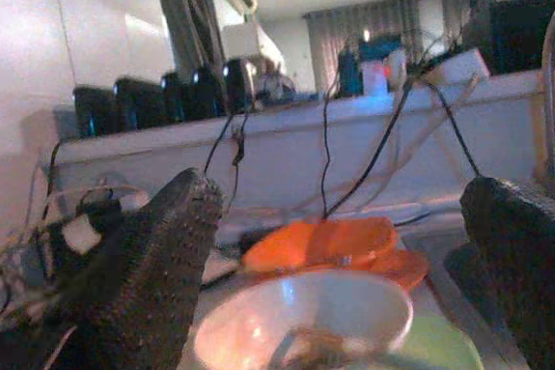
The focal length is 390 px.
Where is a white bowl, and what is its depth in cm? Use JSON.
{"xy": [351, 304], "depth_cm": 33.1}
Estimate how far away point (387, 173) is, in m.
0.664
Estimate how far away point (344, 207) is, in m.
0.679
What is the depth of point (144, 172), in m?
0.704
